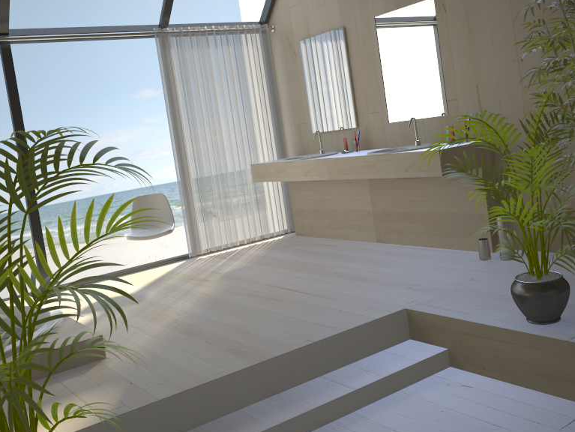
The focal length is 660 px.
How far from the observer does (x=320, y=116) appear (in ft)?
20.0

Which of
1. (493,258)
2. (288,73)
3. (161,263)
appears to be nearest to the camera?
(493,258)

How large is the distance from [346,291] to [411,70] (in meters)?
1.92

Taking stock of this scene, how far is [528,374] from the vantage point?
302 centimetres

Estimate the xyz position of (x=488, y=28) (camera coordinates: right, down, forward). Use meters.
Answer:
(1.36, -1.27, 4.40)

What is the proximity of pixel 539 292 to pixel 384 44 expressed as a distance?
9.47 feet

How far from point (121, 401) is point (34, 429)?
1057 millimetres

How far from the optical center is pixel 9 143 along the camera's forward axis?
2.01 metres

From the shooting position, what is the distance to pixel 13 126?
17.4 ft

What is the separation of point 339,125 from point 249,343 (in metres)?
2.94

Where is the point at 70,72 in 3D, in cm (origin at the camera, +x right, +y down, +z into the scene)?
(-504, -333, 1526)

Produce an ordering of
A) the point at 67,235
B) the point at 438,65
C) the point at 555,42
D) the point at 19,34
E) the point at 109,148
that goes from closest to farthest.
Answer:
the point at 109,148 < the point at 555,42 < the point at 438,65 < the point at 19,34 < the point at 67,235

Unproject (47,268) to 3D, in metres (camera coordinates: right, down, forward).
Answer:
(-0.67, 0.14, 1.87)

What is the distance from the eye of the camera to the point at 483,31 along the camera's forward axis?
4445mm

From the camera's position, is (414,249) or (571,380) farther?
(414,249)

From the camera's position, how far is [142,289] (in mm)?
5103

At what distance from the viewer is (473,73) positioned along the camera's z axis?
4.58 m

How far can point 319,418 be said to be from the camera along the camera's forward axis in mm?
2962

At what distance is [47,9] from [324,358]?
14050mm

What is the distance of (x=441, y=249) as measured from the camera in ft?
16.3

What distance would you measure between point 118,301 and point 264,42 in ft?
9.85

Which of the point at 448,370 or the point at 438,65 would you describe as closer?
the point at 448,370

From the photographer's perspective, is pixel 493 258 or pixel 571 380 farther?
pixel 493 258
